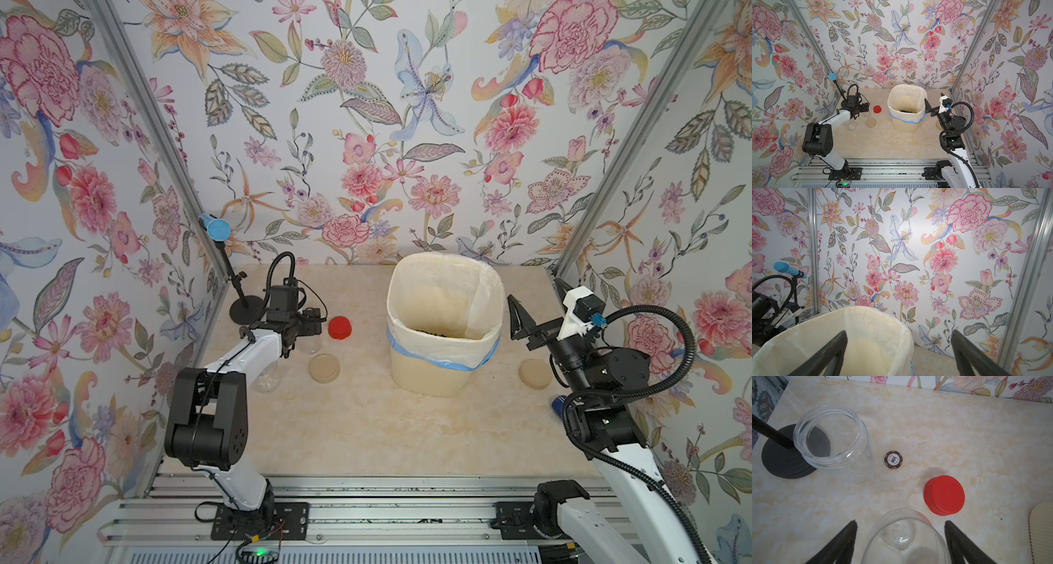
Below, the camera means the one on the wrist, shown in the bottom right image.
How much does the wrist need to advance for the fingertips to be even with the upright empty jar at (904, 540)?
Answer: 0.048 m
